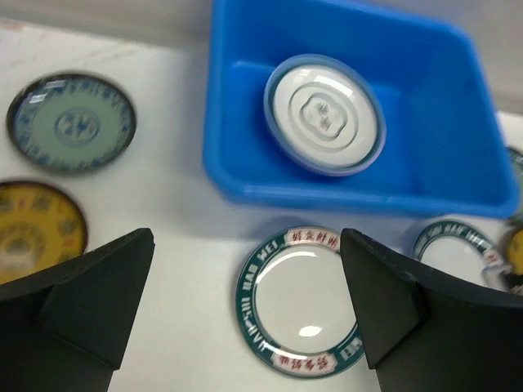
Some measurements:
Horizontal position check: is the lettered plate seen at (295, 312) right or left of the small yellow plate seen at (42, 224) in the image? right
Which way, up or down in the image, would the small yellow plate seen at (42, 224) have to slide to end up at the lettered plate seen at (295, 312)? down
